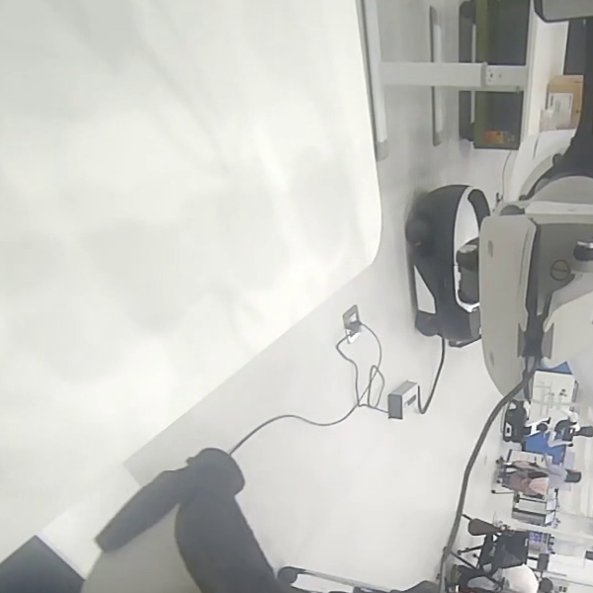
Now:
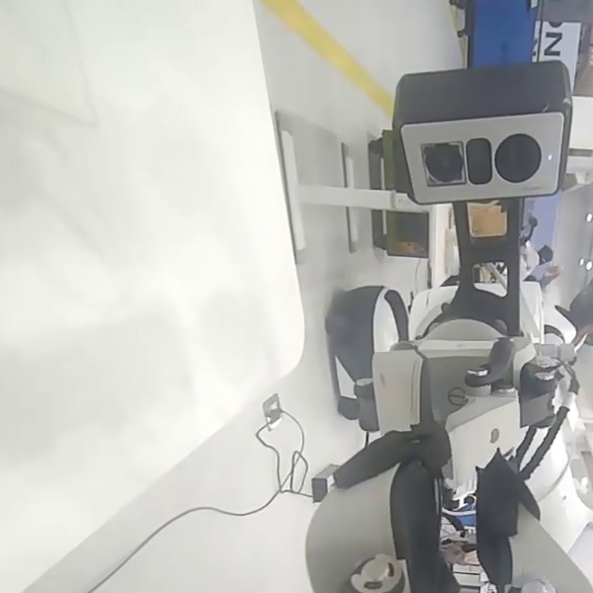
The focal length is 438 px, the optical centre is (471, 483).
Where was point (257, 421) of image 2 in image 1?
[337, 333]
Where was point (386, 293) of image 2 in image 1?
[470, 192]
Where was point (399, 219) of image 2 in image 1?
[490, 102]
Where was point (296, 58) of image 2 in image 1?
out of view
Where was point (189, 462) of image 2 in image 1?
[275, 370]
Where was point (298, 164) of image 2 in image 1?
[382, 36]
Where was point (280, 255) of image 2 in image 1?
[360, 131]
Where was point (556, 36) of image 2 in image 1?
out of view
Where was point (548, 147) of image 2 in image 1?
out of view
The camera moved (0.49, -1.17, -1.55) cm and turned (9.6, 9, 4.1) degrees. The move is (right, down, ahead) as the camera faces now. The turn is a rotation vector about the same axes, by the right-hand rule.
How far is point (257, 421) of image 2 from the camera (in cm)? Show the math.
Same point in image 1: (337, 333)
Lens distortion: small
Corrected for the turn = (337, 333) rotated by (-9.6, -9, -4.1) degrees = (256, 417)
Disparity in y = 417 − 421 = -4 px, too small to triangulate
Estimated depth ≈ 158.5 cm
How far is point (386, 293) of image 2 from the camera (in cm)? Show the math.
Same point in image 1: (470, 192)
Lens distortion: small
Corrected for the turn = (470, 192) rotated by (-9.6, -9, -4.1) degrees = (387, 288)
Disparity in y = 288 − 293 = -5 px, too small to triangulate
Estimated depth ≈ 218.0 cm
